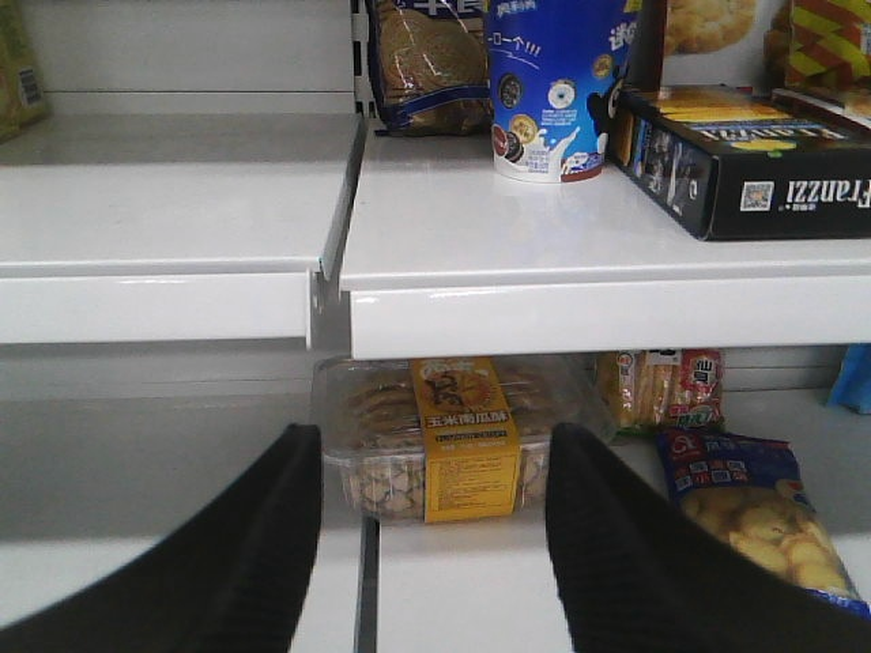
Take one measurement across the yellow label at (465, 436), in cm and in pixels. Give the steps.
Real size ≈ 7.2 cm
Edge pixels: (423, 441), (518, 432)
Apparent size = sqrt((518 - 423)^2 + (441 - 432)^2) = 95 px
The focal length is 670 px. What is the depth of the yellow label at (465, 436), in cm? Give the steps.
Depth = focal length * real size / apparent size = 670 * 7.2 / 95 = 50.8 cm
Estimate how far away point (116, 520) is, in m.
0.562
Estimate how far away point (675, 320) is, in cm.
27.6
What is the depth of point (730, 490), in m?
0.534
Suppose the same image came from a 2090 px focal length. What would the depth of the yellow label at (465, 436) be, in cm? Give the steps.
Depth = focal length * real size / apparent size = 2090 * 7.2 / 95 = 158.4 cm
